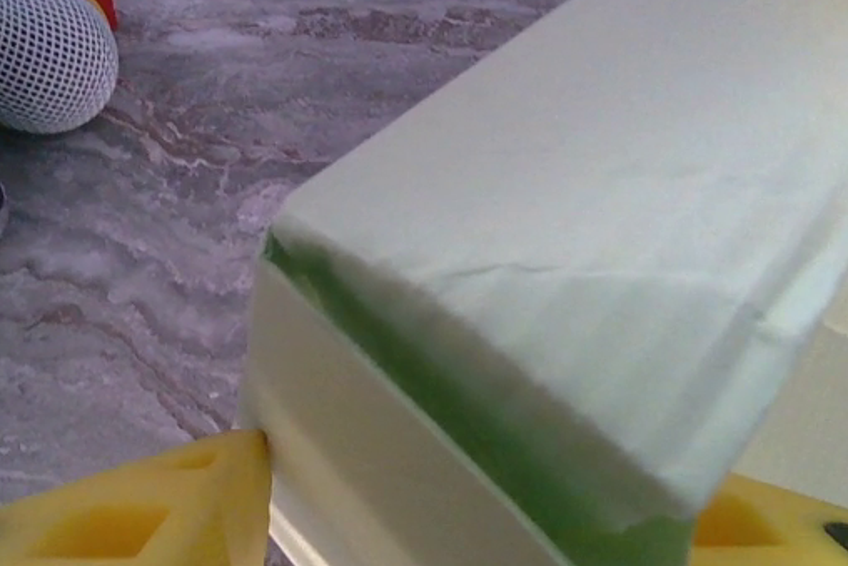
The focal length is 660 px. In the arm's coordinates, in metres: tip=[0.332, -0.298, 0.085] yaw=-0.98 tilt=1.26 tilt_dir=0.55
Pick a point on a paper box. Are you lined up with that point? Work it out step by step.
Paper box: at (585, 232)
Going straight down, the gripper lands at: (401, 462)
Error right in the picture ≈ 0.010 m
Error up in the picture ≈ -0.002 m
Picture right, in the arm's axes = (cos(yaw), sin(yaw)) = (cos(-0.98), sin(-0.98)) = (0.557, -0.830)
Picture up, in the arm's axes = (-sin(yaw), cos(yaw)) = (0.830, 0.557)
Move = error right · picture right + error up · picture up = 0.010 · (0.557, -0.830) + (-0.002) · (0.830, 0.557) = (0.004, -0.009) m
New position = tip + move = (0.332, -0.298) + (0.004, -0.009) = (0.336, -0.307) m
Length of the move = √(0.004² + (-0.009)²) = 0.010 m
Lined up (within 0.02 m)? 0.010 < 0.02, so yes
